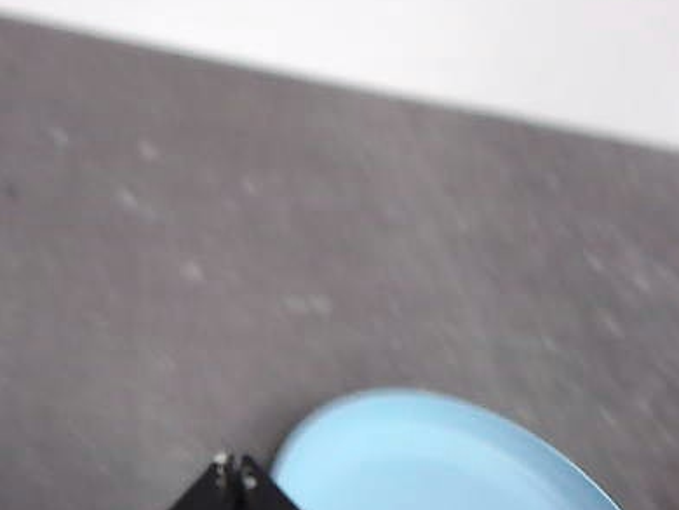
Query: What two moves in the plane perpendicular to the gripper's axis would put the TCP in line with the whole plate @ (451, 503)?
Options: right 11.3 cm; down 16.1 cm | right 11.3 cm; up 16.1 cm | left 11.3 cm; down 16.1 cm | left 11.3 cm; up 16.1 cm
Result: right 11.3 cm; down 16.1 cm
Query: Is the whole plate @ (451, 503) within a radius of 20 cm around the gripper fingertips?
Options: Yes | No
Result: No
